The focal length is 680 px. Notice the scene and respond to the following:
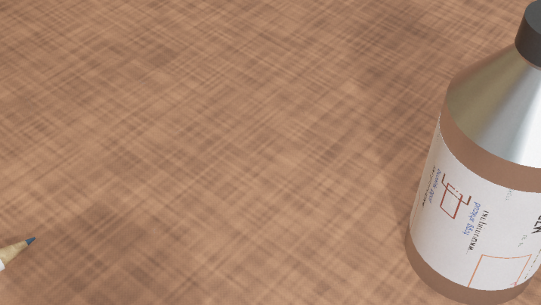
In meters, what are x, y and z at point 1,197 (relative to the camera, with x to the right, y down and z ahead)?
(-0.149, 0.025, 0.380)

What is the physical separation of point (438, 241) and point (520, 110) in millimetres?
85

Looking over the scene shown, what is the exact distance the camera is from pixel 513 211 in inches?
11.22

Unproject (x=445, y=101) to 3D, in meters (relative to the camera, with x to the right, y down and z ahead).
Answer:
(0.076, -0.022, 0.293)

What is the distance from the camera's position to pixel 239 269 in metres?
0.35

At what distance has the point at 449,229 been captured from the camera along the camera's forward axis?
31.2 centimetres

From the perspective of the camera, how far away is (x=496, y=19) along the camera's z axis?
0.51 m

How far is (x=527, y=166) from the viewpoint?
26.6 cm

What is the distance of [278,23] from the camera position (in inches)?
19.70

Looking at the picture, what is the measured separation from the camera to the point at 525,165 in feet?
0.87

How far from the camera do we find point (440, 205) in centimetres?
31.0

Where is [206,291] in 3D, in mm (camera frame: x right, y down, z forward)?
(-32, 70, 341)

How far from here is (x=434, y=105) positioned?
444 millimetres
